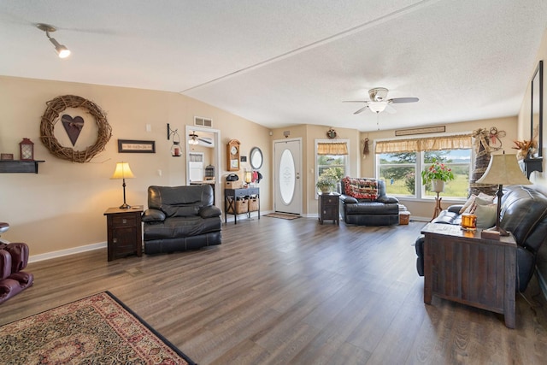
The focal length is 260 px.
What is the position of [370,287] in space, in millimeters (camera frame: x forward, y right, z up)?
(2596, 980, -1061)

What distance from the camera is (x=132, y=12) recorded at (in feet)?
7.59

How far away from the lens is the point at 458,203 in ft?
18.4

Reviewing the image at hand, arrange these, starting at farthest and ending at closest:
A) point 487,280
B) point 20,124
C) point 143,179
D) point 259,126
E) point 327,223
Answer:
point 259,126
point 327,223
point 143,179
point 20,124
point 487,280

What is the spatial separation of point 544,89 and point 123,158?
18.3ft

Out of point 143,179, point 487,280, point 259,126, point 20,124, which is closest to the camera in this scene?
point 487,280

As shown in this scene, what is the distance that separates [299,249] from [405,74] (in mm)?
2851

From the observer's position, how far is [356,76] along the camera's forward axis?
11.9 feet

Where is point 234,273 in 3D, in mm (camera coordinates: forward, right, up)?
(2979, -451, -1060)

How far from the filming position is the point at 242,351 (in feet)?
5.60

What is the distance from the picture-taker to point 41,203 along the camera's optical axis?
3.67 m

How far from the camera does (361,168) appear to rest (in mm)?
6980

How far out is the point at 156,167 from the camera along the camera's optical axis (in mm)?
4812

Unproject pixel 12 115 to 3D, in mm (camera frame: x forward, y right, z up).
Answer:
(3457, -3511, 897)

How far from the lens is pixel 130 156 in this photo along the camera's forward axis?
177 inches

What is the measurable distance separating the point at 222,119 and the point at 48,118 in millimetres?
3073

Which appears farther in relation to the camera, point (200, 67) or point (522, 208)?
point (200, 67)

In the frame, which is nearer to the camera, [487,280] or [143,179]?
[487,280]

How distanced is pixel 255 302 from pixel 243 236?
2382 mm

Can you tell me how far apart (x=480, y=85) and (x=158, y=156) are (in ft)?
17.5

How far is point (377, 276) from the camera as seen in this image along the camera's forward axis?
2.86 m

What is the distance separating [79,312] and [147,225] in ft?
5.16

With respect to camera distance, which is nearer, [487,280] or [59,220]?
[487,280]
